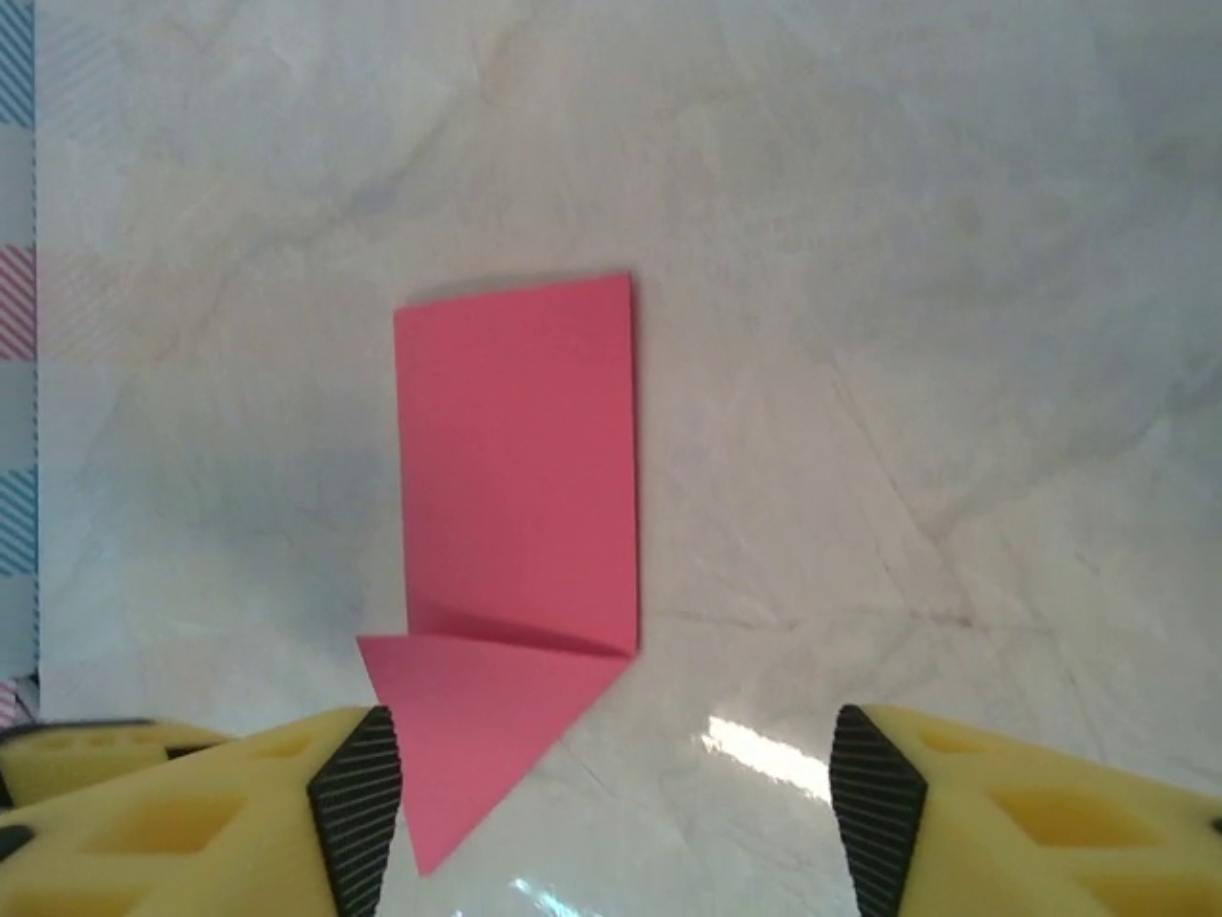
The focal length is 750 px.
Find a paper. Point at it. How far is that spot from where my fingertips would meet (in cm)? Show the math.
Where the fingertips would meet: pixel (613, 744), depth ~ 9.3 cm
Paper: pixel (516, 381), depth ~ 21.6 cm
Ahead = object depth - fingertip depth = 21.6 - 9.3 = 12.3 cm
Right of the fingertips ~ -2.6 cm
Down from the fingertips ~ -5.8 cm
Total distance = sqrt(ahead**2 + right**2 + down**2) = sqrt(12.3**2 + (-2.6)**2 + (-5.8)**2) = 13.8 cm
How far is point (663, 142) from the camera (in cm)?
17.9
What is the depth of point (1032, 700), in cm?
13.4
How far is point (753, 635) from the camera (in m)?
0.170
